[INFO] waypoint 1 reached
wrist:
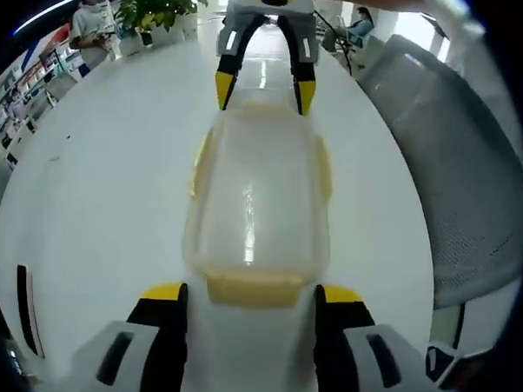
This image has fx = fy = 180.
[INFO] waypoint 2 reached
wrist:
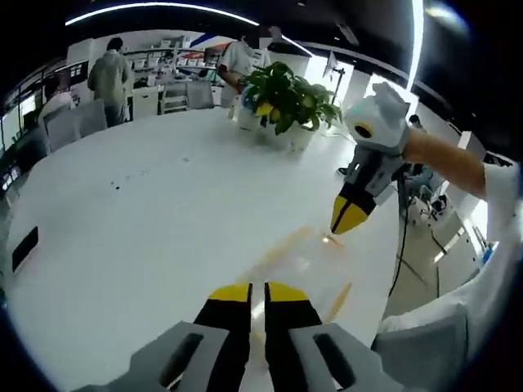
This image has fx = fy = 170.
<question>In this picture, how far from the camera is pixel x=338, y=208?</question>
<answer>210mm.</answer>
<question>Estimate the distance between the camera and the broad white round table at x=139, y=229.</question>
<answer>255mm.</answer>
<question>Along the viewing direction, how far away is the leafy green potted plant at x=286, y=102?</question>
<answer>506mm.</answer>
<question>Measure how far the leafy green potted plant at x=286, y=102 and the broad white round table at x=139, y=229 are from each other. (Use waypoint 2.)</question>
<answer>551mm.</answer>
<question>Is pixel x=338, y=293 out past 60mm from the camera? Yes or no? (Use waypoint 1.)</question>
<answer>Yes.</answer>
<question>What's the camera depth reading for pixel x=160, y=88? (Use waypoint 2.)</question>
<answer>2050mm.</answer>
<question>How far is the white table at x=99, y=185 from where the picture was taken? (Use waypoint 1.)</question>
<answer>153mm.</answer>
